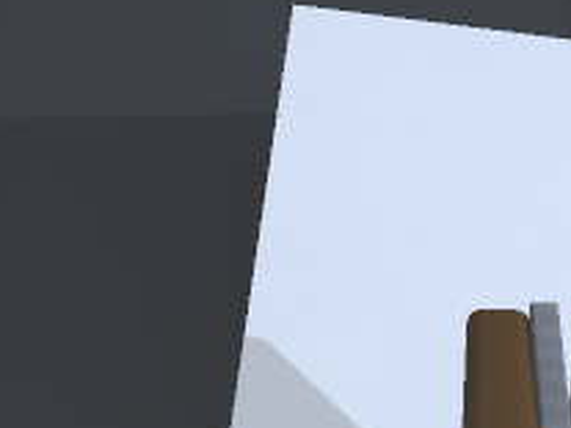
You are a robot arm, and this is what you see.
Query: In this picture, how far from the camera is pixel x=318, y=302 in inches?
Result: ~4.9 in.
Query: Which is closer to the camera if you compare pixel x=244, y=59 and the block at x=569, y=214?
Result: The block at x=569, y=214.
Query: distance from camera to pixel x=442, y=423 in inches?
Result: ~4.8 in.
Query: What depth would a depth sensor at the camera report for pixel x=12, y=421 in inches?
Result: ~7.3 in.
